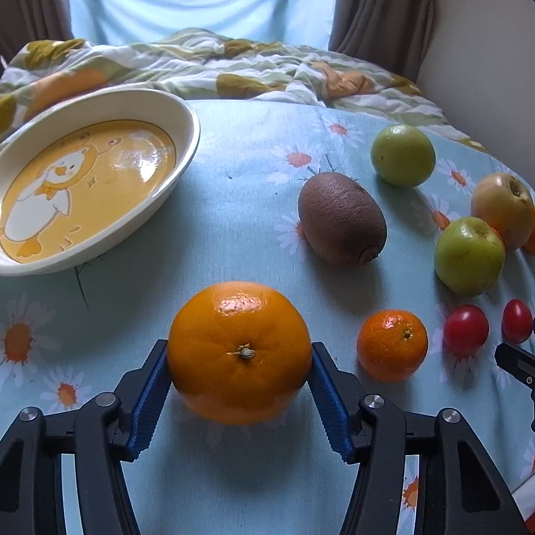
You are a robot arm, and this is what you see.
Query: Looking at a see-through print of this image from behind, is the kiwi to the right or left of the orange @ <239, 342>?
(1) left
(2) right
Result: 1
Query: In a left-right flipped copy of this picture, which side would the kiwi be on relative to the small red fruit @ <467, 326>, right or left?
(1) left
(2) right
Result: 2
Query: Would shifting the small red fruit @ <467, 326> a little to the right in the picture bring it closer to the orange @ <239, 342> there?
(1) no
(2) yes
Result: 1
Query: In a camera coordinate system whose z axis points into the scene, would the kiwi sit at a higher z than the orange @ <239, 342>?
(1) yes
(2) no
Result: 1
